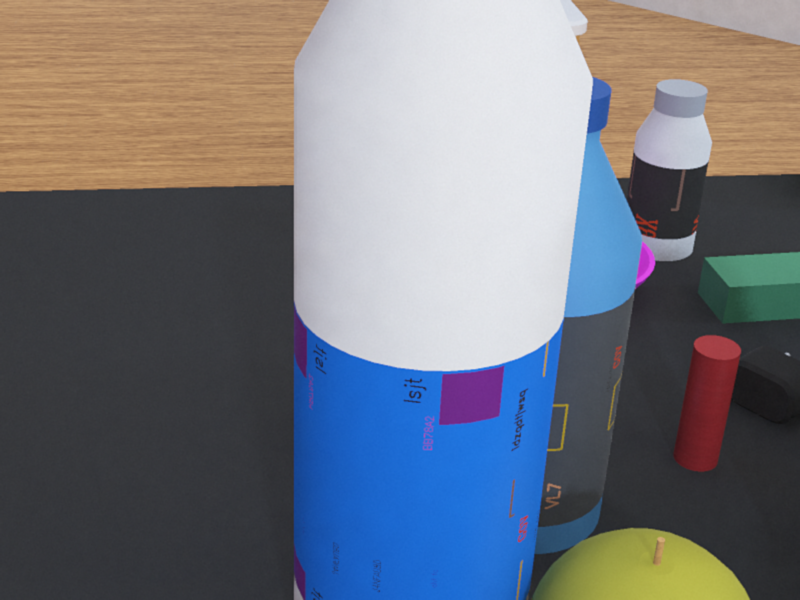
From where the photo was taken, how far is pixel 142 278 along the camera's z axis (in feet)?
2.376

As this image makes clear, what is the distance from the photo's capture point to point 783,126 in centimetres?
309.2

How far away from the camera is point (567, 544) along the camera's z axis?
53.2cm

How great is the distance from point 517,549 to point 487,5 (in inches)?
7.41

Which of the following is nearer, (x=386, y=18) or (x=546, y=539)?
(x=386, y=18)

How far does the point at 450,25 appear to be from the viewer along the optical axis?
12.89 inches

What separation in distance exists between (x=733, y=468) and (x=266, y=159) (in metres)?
2.272

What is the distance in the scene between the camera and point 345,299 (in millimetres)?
365

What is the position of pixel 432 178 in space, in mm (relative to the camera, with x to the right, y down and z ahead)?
(9, -33, 336)

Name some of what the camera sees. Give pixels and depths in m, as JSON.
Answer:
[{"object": "bottle", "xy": [670, 169], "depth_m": 0.741}]

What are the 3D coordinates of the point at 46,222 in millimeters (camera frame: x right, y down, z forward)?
(-223, -49, 782)

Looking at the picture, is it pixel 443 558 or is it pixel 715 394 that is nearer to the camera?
pixel 443 558

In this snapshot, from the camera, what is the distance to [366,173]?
0.341m

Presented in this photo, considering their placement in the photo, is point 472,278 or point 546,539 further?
point 546,539

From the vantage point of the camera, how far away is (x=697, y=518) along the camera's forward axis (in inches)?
21.85

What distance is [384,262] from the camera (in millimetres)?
352

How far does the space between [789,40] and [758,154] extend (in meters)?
0.932

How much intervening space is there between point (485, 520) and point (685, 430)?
20.8 centimetres
